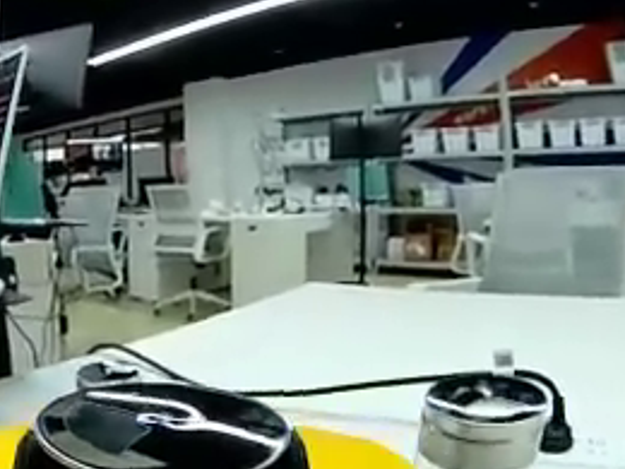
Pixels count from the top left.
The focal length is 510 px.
Which is nearest the camera out of point x=280, y=232 and point x=462, y=143?
=> Point x=280, y=232 is in front.
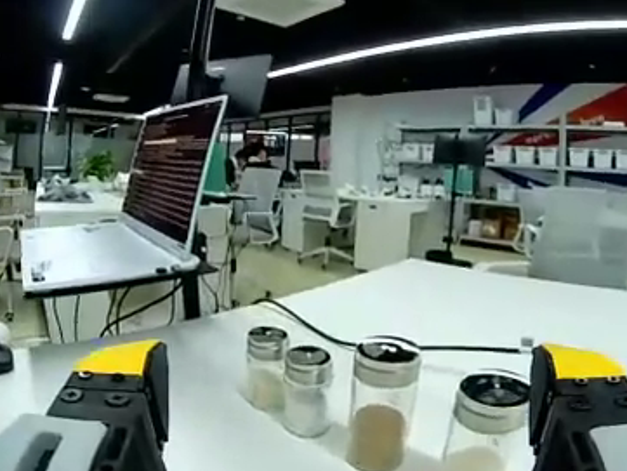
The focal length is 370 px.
Which is nearest the camera out of the open laptop at x=171, y=178 and the pale-filled bottle at x=476, y=445?
=> The pale-filled bottle is in front.
